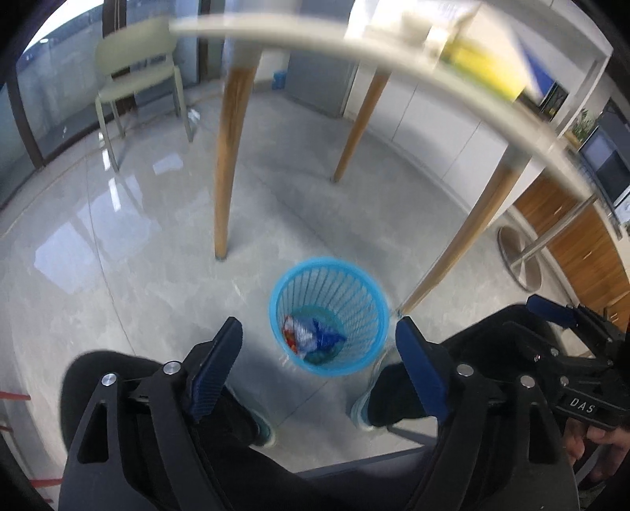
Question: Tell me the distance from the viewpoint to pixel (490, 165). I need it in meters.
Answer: approx. 0.923 meters

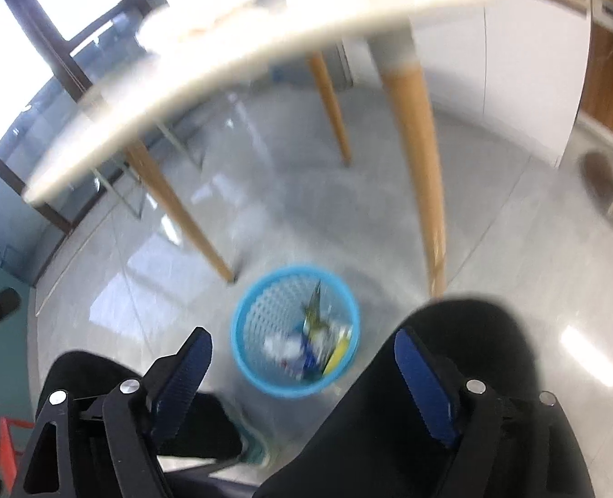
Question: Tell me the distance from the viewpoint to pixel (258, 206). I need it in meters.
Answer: approx. 1.104 meters

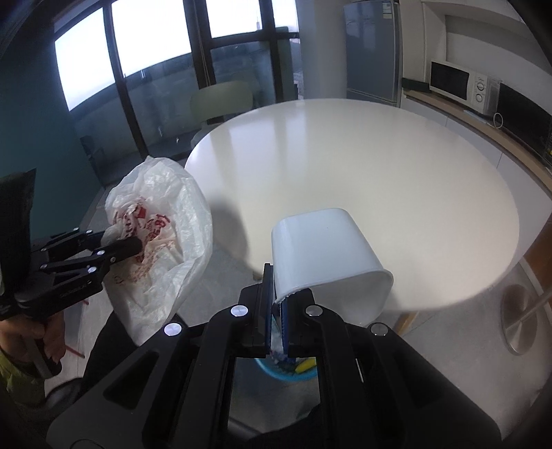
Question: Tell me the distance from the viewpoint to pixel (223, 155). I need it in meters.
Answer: approx. 0.387 meters

